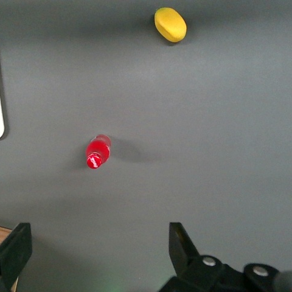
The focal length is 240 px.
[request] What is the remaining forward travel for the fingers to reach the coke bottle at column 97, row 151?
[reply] Roughly 327 millimetres.
